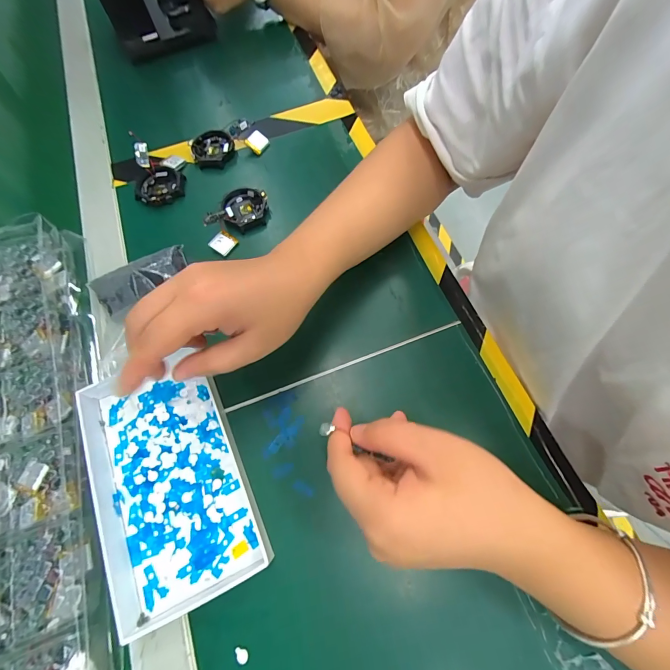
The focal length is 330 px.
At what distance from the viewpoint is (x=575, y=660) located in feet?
0.701

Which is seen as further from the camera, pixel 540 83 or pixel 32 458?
pixel 32 458

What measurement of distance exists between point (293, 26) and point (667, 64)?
50.2cm

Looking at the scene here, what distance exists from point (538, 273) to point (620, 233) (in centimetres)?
4.9

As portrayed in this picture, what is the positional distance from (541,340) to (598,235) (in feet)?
0.276

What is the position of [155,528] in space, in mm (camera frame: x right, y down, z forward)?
(-133, 144, 246)

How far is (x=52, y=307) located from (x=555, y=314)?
41.9cm

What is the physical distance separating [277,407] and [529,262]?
0.716ft

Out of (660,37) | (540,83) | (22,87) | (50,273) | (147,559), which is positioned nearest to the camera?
(660,37)

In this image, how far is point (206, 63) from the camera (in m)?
0.471

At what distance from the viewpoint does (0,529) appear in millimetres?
248

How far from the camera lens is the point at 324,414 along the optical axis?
281mm

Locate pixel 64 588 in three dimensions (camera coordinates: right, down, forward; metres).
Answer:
(-0.188, 0.176, 0.230)

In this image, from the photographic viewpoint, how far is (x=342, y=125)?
0.401 meters

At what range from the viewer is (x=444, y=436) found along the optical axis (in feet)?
0.587

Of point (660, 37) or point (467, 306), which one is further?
point (467, 306)

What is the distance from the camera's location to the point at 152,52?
0.461 meters

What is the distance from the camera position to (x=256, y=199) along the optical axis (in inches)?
13.92

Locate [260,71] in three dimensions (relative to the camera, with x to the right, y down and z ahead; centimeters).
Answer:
(-10.4, -36.8, 46.0)

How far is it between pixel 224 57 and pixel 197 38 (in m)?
0.042

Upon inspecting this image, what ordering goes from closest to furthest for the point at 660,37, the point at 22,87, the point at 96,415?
the point at 660,37
the point at 96,415
the point at 22,87

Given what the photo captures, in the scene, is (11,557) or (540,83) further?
(11,557)

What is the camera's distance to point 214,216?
1.066 ft
